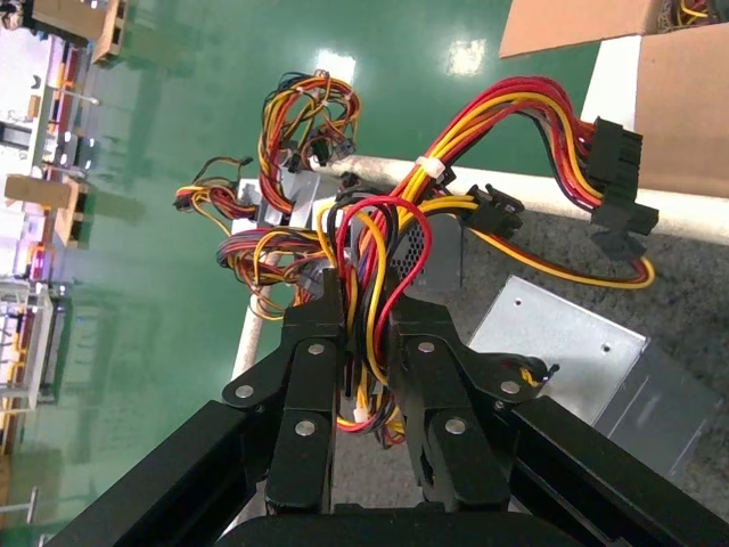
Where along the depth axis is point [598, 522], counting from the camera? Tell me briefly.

The depth is 4 inches.

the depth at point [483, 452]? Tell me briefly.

It's about 4 inches away.

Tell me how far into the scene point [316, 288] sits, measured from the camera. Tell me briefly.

17 inches from the camera.

